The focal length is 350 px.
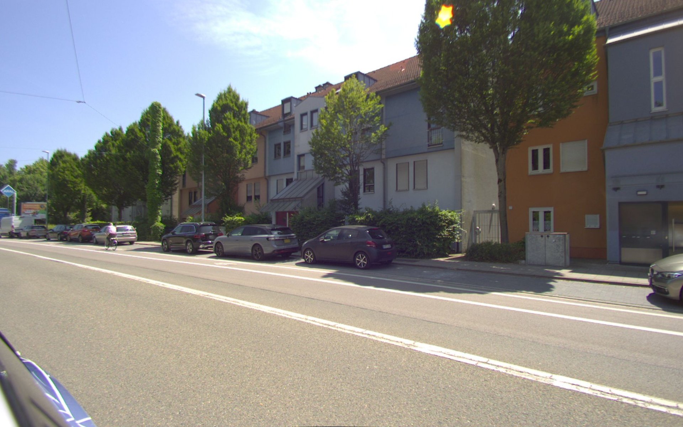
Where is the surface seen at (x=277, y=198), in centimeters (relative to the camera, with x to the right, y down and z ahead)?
(-380, -88, 2303)

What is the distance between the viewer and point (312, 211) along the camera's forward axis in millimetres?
19063

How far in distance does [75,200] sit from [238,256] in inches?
1420

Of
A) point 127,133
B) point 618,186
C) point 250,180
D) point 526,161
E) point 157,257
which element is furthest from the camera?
point 127,133

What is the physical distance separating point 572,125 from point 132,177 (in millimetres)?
31464

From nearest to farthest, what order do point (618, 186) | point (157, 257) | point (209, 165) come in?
1. point (618, 186)
2. point (157, 257)
3. point (209, 165)

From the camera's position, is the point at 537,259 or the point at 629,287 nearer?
the point at 629,287

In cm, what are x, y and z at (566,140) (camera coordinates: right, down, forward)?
(984, -300, 1515)

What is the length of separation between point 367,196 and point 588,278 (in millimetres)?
13170

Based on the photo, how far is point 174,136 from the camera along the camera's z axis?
32.9 meters

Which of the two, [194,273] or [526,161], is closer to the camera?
[194,273]

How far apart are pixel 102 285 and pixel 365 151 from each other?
13118mm

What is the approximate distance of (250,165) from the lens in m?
29.4

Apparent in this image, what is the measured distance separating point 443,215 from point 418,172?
4.96 meters

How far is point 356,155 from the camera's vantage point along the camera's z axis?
18088mm

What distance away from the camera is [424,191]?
61.8 ft

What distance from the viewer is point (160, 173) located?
3115cm

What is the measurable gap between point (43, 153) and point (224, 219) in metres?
36.1

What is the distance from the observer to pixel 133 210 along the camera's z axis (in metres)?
44.1

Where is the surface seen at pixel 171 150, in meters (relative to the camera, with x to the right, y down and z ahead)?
(-14.69, -5.38, 31.65)

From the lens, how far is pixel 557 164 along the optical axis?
1538cm

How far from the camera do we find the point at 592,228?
14.5m

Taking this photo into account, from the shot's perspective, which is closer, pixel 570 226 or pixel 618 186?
pixel 618 186
